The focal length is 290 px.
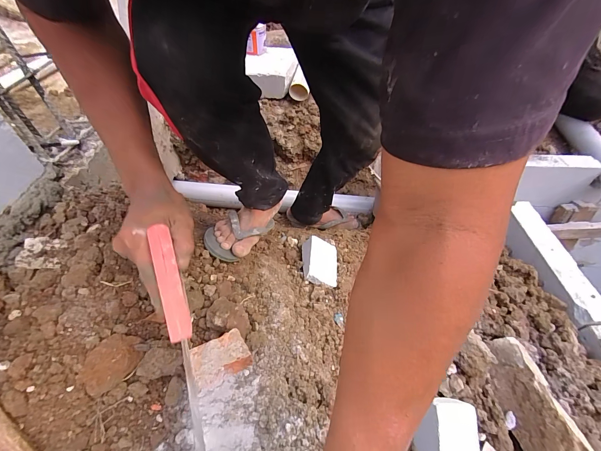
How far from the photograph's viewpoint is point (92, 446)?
0.306 meters

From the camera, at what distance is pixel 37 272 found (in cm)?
43.6

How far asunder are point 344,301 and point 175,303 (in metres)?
0.367

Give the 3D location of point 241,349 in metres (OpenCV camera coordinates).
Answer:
(-0.079, 0.167, 0.387)

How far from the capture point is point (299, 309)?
52.2 cm

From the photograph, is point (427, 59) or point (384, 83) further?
point (384, 83)

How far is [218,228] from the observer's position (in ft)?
1.952

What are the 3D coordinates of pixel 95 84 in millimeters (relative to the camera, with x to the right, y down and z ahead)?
(-235, -162, 332)

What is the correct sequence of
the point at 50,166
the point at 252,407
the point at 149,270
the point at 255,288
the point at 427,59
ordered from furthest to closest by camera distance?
the point at 50,166
the point at 255,288
the point at 252,407
the point at 149,270
the point at 427,59

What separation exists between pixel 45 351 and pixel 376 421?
1.258 feet

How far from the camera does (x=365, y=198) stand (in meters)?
1.055

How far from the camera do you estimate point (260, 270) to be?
543mm

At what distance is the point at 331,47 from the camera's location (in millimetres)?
460

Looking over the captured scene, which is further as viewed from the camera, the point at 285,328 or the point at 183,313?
the point at 285,328

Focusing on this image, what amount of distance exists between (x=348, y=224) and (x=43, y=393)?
2.676 feet

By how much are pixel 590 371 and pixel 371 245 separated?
0.651 meters

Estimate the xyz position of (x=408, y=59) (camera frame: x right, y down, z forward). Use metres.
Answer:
(0.055, -0.083, 0.145)

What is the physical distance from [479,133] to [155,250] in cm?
28.9

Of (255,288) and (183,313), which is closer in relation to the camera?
(183,313)

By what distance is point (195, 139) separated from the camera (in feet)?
1.102

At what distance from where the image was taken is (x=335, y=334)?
0.510m

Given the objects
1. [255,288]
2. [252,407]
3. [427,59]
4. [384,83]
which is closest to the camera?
[427,59]

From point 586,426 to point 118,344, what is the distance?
71.9 centimetres
